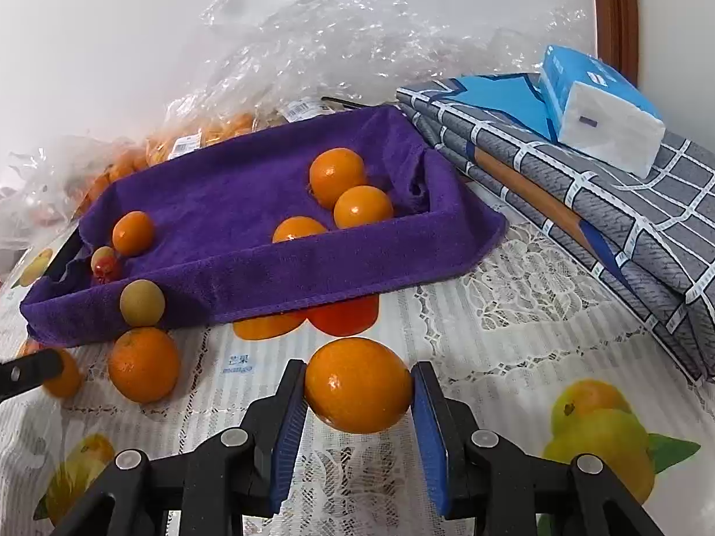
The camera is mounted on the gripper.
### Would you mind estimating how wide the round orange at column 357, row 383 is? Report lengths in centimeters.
3.3

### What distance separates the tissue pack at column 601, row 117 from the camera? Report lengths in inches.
7.8

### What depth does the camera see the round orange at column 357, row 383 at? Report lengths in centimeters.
10.2

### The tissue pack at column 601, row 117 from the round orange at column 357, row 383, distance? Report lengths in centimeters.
25.2

